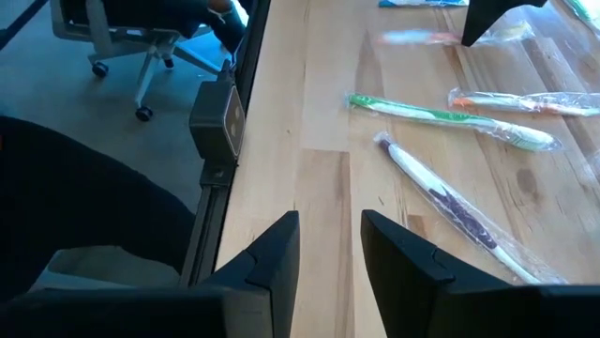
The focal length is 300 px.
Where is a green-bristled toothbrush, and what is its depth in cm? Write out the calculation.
Pixel: (528, 139)
Opposite edges: (352, 93), (560, 147)
Size in the image = √((560 − 352)² + (147 − 93)²) = 215 px
Physical size ≈ 20.2 cm
Distance from the camera = focal length × physical size / size in the image = 300 × 20.2 / 215 = 28.2 cm
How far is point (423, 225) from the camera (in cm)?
23.4
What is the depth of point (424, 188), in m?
0.247
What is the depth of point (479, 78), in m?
0.332
